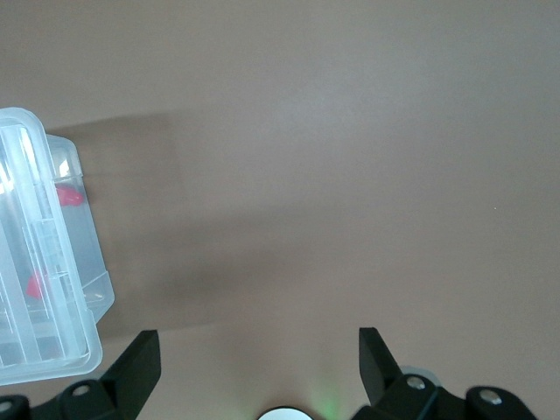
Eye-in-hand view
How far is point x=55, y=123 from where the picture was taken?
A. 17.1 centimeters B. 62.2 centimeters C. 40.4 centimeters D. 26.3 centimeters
B.
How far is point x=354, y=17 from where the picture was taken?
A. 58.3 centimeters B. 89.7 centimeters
A.
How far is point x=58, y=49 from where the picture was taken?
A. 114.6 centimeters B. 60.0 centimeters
B.
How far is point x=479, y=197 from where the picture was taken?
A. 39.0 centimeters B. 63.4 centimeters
B.
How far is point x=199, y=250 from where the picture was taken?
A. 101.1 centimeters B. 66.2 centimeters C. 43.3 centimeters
B.
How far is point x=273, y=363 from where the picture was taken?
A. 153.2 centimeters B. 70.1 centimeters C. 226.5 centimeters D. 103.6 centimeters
B.
